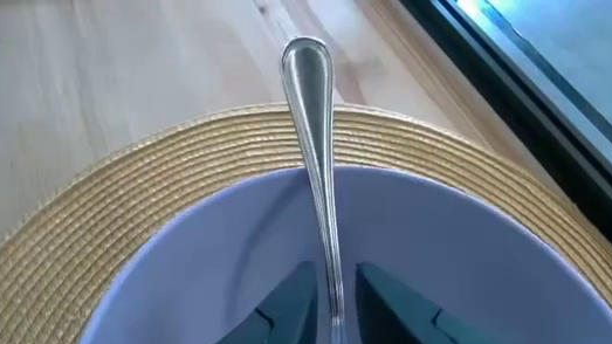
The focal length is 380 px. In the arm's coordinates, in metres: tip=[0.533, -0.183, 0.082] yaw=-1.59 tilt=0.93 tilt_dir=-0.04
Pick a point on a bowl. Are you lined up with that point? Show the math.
Bowl: pixel (420, 228)
Going straight down, the gripper lands at: (320, 339)
Error right in the image ≈ 0.031 m
Error up in the image ≈ 0.024 m
Image right, in the arm's axes = (cos(yaw), sin(yaw)) = (cos(-1.59), sin(-1.59)) = (-0.019, -1.000)
Image up, in the arm's axes = (-sin(yaw), cos(yaw)) = (1.000, -0.019)
Move = error right × image right + error up × image up = 0.031 × (-0.019, -1.000) + 0.024 × (1.000, -0.019) = (0.023, -0.031) m
New position = tip + move = (0.533, -0.183) + (0.023, -0.031) = (0.556, -0.214) m
Distance to move = √(0.023² + (-0.031)²) = 0.039 m
Lined up (within 0.02 m)? 0.039 ≥ 0.02, so no
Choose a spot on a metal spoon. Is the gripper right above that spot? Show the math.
Metal spoon: pixel (303, 88)
Going straight down, the gripper lands at: (320, 339)
Error right in the image ≈ -0.012 m
Error up in the image ≈ 0.052 m
Image right, in the arm's axes = (cos(yaw), sin(yaw)) = (cos(-1.59), sin(-1.59)) = (-0.019, -1.000)
Image up, in the arm's axes = (-sin(yaw), cos(yaw)) = (1.000, -0.019)
Move = error right × image right + error up × image up = -0.012 × (-0.019, -1.000) + 0.052 × (1.000, -0.019) = (0.052, 0.011) m
New position = tip + move = (0.533, -0.183) + (0.052, 0.011) = (0.585, -0.172) m
Distance to move = √(0.052² + 0.011²) = 0.053 m
Lined up (within 0.02 m)? 0.053 ≥ 0.02, so no
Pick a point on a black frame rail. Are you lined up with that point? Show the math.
Black frame rail: pixel (592, 181)
Going straight down, the gripper lands at: (320, 339)
Error right in the image ≈ 0.158 m
Error up in the image ≈ 0.089 m
Image right, in the arm's axes = (cos(yaw), sin(yaw)) = (cos(-1.59), sin(-1.59)) = (-0.019, -1.000)
Image up, in the arm's axes = (-sin(yaw), cos(yaw)) = (1.000, -0.019)
Move = error right × image right + error up × image up = 0.158 × (-0.019, -1.000) + 0.089 × (1.000, -0.019) = (0.086, -0.160) m
New position = tip + move = (0.533, -0.183) + (0.086, -0.160) = (0.619, -0.343) m
Distance to move = √(0.086² + (-0.160)²) = 0.182 m
Lined up (within 0.02 m)? 0.182 ≥ 0.02, so no
